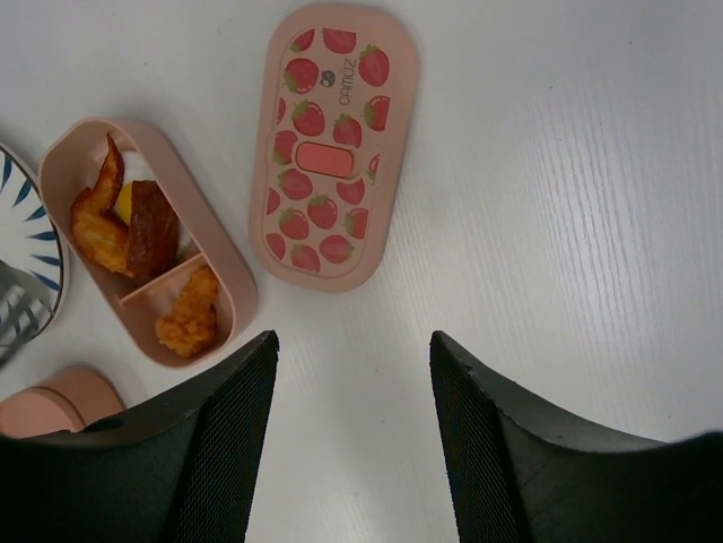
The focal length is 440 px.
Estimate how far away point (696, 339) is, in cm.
28.2
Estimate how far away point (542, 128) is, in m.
0.271
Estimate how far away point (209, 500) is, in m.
0.082
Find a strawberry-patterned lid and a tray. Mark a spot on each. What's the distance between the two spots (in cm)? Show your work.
Strawberry-patterned lid: pixel (333, 147), depth ≈ 29.8 cm
Tray: pixel (232, 283), depth ≈ 31.8 cm
Offset in the image plane ≈ 11.8 cm
Depth offset = 31.8 − 29.8 = 2.0 cm
Distance = √(offset in the image plane² + depth offset²) = √(11.8² + 2.0²) = 12.0 cm
